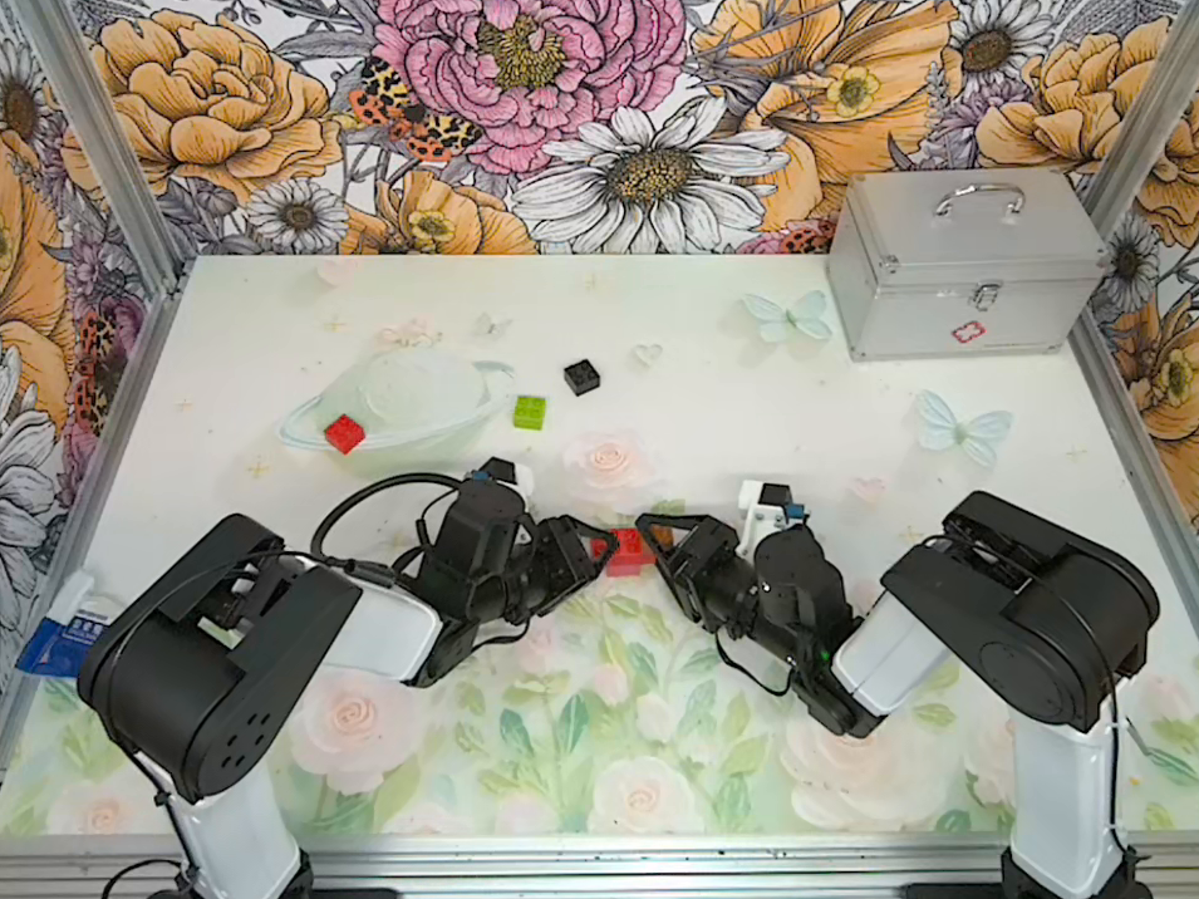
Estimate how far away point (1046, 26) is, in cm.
102.7
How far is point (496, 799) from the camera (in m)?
0.830
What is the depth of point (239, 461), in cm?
105.2
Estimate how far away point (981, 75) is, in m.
1.070
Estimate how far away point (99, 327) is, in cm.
112.0
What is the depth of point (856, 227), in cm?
110.6
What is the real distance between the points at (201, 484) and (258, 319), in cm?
24.9
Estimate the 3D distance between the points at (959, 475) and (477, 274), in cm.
63.0
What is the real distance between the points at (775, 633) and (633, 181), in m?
0.592
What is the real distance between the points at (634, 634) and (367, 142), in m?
0.640
